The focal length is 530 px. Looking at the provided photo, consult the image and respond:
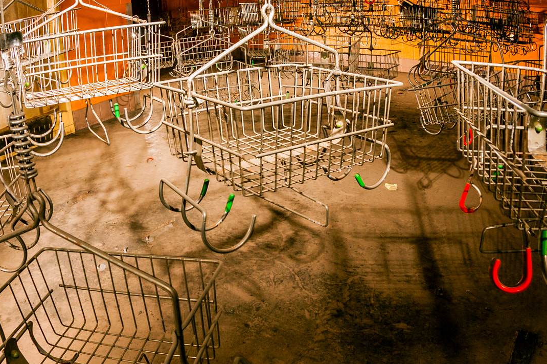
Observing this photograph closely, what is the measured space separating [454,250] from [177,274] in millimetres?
1866

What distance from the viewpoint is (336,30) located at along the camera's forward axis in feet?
30.2

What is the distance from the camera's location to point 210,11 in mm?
8878

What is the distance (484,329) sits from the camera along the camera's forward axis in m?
2.77

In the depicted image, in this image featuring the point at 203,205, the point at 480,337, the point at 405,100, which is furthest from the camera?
the point at 405,100

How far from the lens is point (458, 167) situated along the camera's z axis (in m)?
4.96

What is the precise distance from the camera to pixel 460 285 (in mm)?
3149

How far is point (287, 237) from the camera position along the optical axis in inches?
151

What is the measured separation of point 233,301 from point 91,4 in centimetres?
496

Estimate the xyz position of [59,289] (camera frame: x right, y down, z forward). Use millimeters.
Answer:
(-1335, 673, 3326)

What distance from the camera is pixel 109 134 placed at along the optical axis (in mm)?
6457

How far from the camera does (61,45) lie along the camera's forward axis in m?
6.39

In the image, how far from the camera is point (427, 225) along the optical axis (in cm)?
388

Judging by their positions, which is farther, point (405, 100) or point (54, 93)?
point (405, 100)

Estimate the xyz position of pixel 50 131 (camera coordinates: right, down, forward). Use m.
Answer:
(-2.25, -0.51, 5.45)

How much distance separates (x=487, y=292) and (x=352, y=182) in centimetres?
187

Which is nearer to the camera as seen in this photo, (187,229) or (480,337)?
(480,337)

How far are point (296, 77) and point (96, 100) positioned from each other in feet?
14.8

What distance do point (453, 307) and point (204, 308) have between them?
1.42 metres

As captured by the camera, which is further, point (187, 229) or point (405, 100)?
point (405, 100)

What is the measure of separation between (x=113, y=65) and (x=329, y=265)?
4.86 meters

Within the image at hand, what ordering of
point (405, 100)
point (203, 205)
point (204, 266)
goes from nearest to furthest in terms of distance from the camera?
point (204, 266), point (203, 205), point (405, 100)

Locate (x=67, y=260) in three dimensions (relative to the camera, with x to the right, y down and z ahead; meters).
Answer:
(-1.42, 0.55, 3.67)
